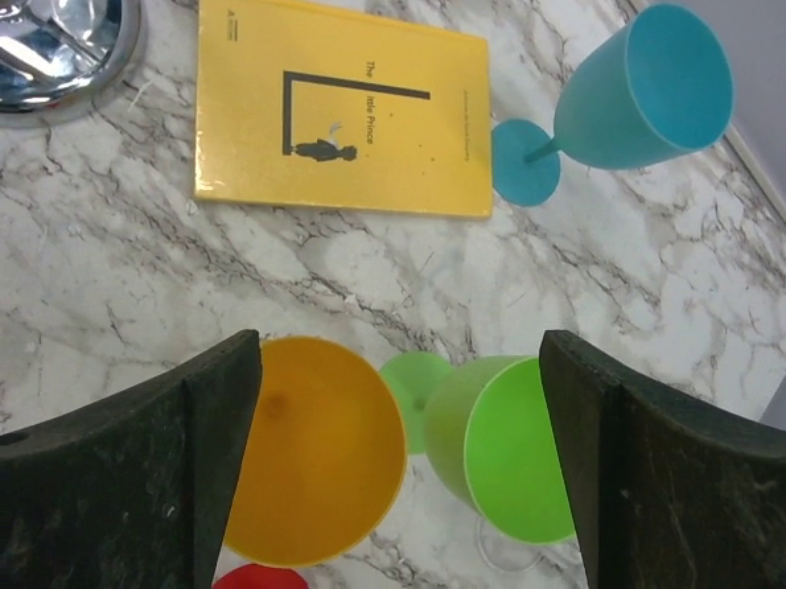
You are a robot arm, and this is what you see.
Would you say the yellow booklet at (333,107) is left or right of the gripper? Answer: Left
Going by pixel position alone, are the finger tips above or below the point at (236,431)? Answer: Above
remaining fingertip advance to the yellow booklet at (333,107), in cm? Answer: 24.5 cm
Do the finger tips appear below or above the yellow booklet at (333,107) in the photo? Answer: Below
